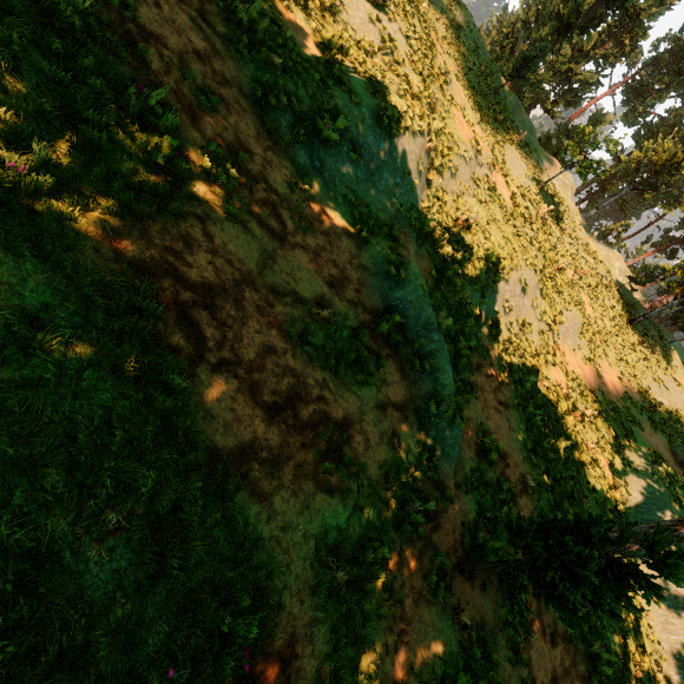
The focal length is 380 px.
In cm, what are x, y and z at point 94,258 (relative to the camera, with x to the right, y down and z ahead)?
(-250, -85, 381)

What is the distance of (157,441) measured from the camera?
3572 mm

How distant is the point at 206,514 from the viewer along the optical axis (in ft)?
12.5

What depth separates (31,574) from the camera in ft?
8.37

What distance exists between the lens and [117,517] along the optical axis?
3.02 metres

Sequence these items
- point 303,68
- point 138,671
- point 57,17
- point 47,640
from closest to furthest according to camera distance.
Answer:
point 47,640, point 138,671, point 57,17, point 303,68

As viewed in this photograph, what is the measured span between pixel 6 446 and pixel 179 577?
1.84m

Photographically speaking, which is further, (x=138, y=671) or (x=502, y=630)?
(x=502, y=630)

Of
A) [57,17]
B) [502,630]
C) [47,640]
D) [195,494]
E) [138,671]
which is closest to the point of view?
[47,640]

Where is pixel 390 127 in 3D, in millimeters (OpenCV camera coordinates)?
(1260, -5507, 9574)

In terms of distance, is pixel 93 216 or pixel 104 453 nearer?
pixel 104 453

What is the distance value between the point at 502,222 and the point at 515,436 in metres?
8.86

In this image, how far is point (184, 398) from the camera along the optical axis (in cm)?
410

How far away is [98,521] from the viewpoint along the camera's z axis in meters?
2.90

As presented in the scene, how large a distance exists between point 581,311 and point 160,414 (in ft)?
68.9

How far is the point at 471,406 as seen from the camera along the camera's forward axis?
10.6 meters

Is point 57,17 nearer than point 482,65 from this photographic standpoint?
Yes

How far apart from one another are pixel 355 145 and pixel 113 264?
270 inches

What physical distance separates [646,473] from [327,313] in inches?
665

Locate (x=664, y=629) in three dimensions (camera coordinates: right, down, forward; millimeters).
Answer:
(10134, 9000, 12000)

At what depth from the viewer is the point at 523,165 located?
22.6 metres

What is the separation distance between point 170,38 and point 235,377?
18.8 ft

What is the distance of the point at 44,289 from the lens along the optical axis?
126 inches
